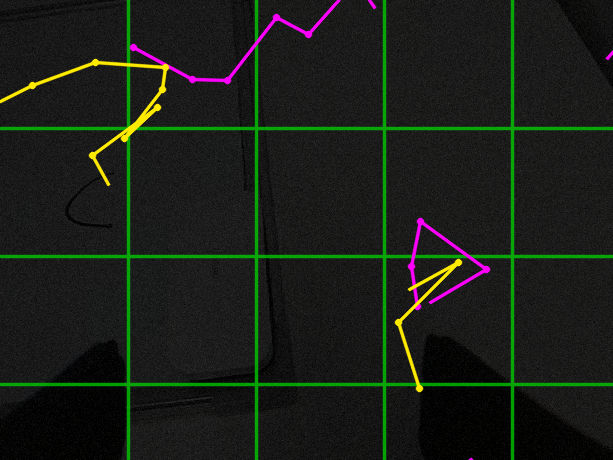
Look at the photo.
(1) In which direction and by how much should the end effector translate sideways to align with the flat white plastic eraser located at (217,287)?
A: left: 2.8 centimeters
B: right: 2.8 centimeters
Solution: A: left: 2.8 centimeters
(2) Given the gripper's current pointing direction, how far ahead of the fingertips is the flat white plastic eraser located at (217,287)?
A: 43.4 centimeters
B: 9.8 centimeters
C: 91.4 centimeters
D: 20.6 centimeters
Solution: D: 20.6 centimeters
